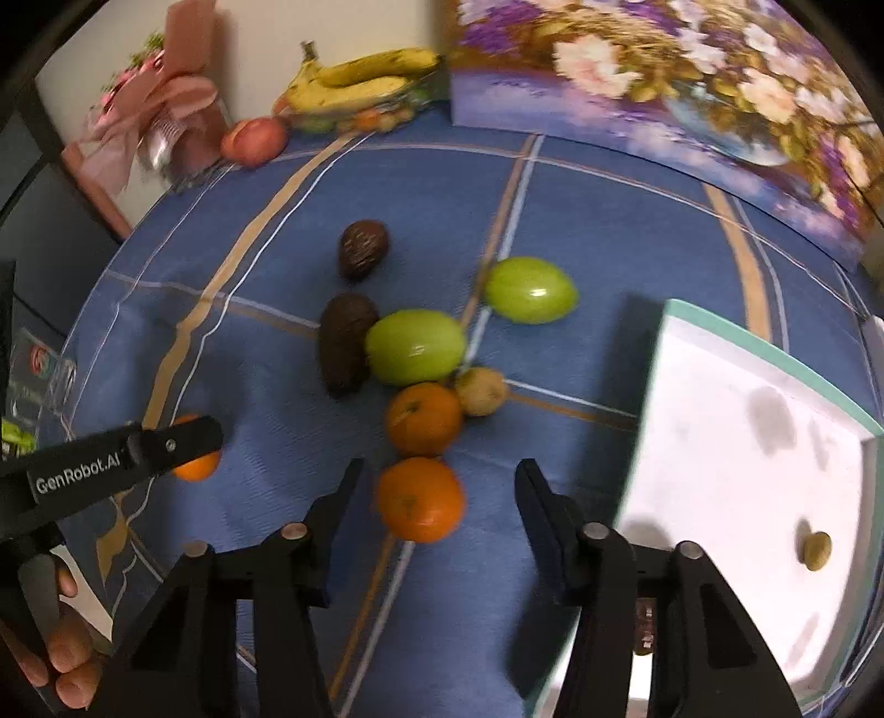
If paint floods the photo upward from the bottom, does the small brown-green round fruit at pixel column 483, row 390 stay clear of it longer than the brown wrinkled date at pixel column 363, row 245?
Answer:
no
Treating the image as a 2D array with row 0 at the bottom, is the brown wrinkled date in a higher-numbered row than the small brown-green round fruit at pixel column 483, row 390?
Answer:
yes
